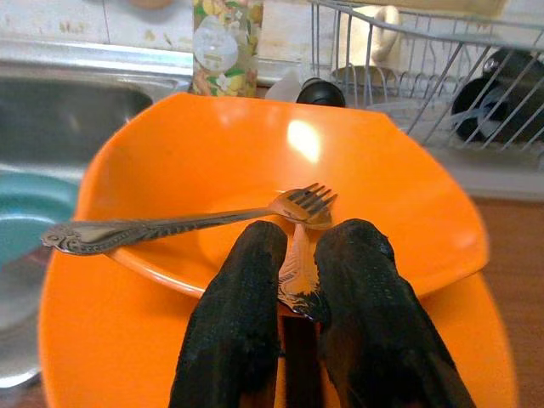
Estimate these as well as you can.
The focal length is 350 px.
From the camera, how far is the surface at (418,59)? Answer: approx. 527 millimeters
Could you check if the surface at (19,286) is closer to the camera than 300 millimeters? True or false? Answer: true
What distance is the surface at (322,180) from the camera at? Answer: approx. 246 millimeters
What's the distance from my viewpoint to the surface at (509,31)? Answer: approx. 514 millimeters
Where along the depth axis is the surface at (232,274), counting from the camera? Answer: approx. 73 millimeters
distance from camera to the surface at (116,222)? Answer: approx. 126 millimeters
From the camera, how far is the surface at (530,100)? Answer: approx. 313 millimeters
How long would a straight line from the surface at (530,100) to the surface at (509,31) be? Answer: approx. 286 millimeters
